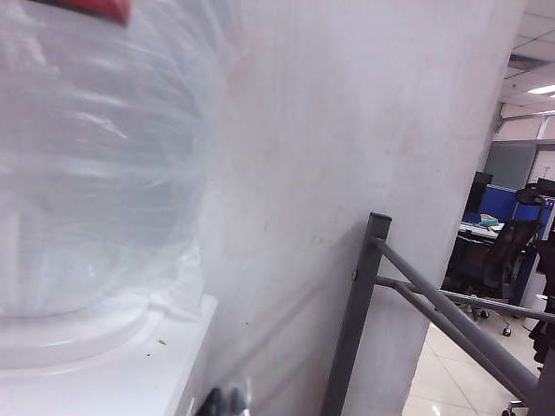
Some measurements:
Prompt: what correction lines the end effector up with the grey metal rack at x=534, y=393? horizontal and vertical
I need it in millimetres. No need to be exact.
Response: Right: 112 millimetres and down: 58 millimetres.

